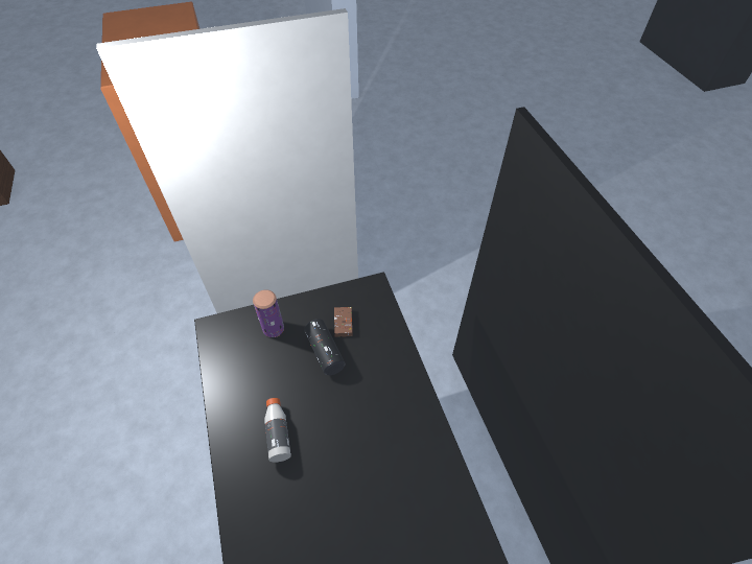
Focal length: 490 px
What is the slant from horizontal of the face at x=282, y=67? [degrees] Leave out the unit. 90
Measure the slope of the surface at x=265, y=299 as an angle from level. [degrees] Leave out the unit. 1
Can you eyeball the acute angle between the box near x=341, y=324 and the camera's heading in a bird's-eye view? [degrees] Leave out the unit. 3
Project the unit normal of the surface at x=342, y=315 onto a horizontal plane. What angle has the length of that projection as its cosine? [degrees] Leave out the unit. 90
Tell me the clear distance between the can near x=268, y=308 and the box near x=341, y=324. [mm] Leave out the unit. 126
